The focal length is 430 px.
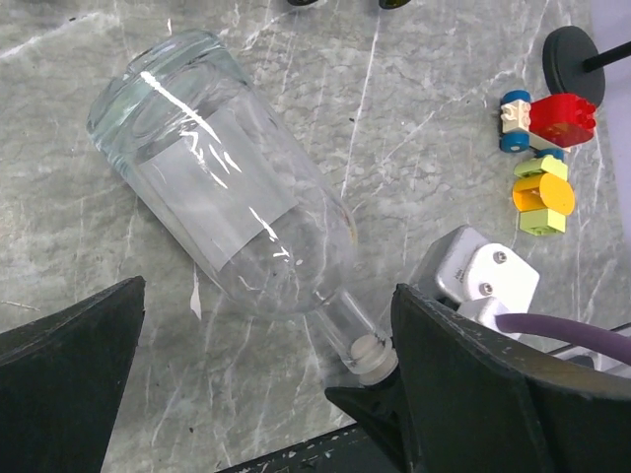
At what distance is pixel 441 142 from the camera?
43.1 centimetres

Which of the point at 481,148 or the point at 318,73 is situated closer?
the point at 318,73

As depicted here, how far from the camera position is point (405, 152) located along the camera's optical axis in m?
0.403

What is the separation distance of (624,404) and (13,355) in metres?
0.097

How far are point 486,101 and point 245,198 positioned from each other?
13.64 inches

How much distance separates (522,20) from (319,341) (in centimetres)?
46.6

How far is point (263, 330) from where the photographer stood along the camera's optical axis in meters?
0.309

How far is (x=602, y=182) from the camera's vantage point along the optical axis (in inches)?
23.42

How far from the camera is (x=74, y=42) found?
0.847ft

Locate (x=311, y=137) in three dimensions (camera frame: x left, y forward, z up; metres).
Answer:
(0.004, 0.348, 0.081)

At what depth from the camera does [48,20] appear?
25.1 centimetres

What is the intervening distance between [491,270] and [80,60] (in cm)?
26.8

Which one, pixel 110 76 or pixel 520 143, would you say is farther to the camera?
pixel 520 143

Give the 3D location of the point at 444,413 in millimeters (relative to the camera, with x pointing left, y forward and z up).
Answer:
(-31, 104, -43)

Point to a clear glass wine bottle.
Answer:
(213, 188)

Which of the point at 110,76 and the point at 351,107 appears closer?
the point at 110,76

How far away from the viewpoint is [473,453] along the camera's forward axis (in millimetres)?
89

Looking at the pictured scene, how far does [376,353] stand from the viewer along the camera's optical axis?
0.288 m
